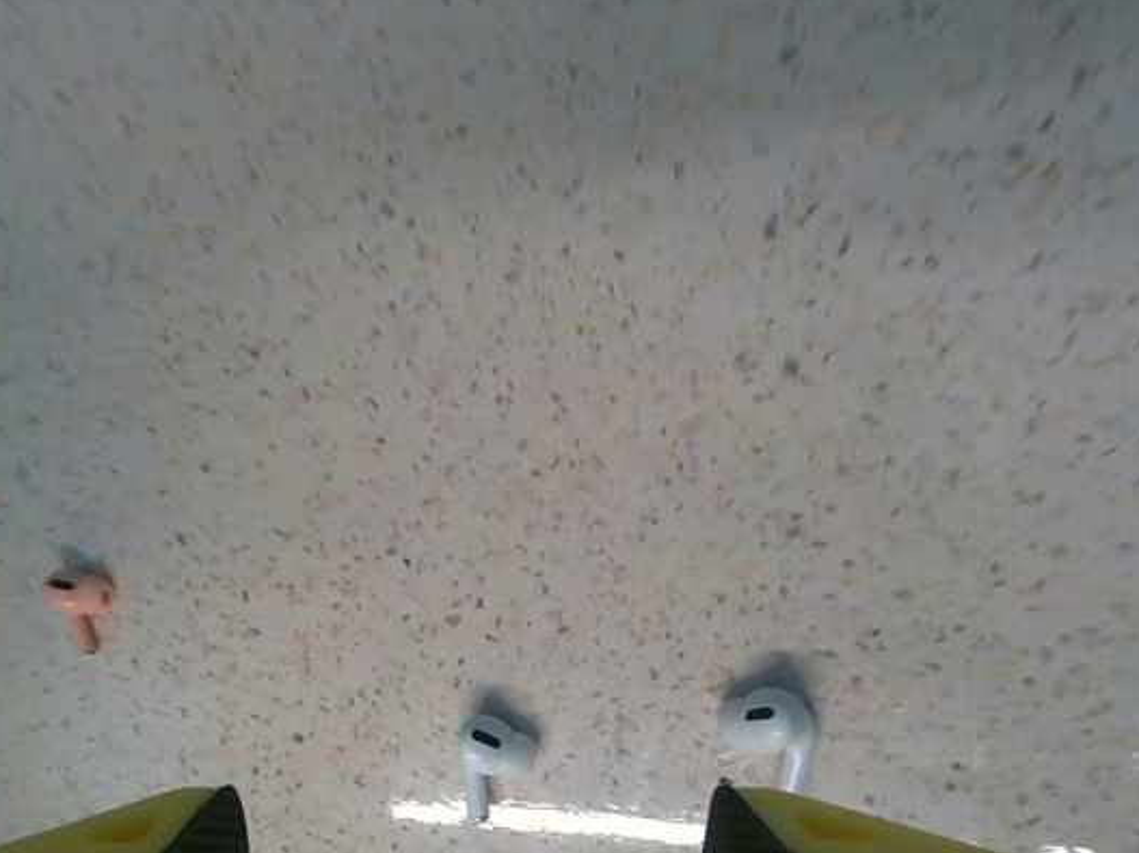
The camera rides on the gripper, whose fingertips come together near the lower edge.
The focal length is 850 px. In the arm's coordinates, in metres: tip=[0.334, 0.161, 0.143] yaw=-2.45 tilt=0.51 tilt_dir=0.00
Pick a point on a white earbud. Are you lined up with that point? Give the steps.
White earbud: pixel (764, 722)
Where the gripper would land: (678, 583)
Error right in the picture ≈ 0.022 m
Error up in the picture ≈ -0.028 m
Picture right, in the arm's axes = (cos(yaw), sin(yaw)) = (cos(-2.45), sin(-2.45)) = (-0.770, -0.638)
Picture up, in the arm's axes = (-sin(yaw), cos(yaw)) = (0.638, -0.770)
Move = error right × picture right + error up × picture up = 0.022 × (-0.770, -0.638) + (-0.028) × (0.638, -0.770) = (-0.035, 0.008) m
New position = tip + move = (0.334, 0.161) + (-0.035, 0.008) = (0.299, 0.169) m
Distance to move = √((-0.035)² + 0.008²) = 0.036 m
Lined up (within 0.02 m)? 0.036 ≥ 0.02, so no
